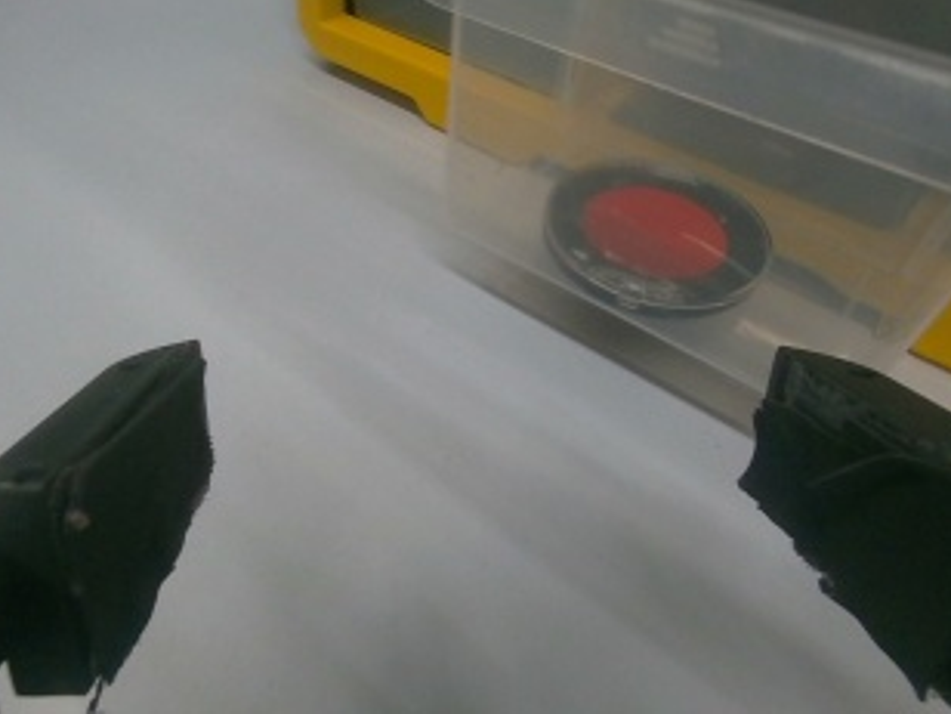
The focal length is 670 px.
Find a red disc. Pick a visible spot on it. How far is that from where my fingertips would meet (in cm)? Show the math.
Where the fingertips would meet: at (465, 381), depth ~ 11.2 cm
Red disc: at (653, 230), depth ~ 15.3 cm
Ahead = object depth - fingertip depth = 15.3 - 11.2 = 4.1 cm
Right of the fingertips ~ 4.6 cm
Down from the fingertips ~ -3.2 cm
Total distance = sqrt(ahead**2 + right**2 + down**2) = sqrt(4.1**2 + 4.6**2 + (-3.2)**2) = 6.9 cm
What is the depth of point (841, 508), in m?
0.076
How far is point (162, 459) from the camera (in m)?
0.069
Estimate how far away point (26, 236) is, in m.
0.225
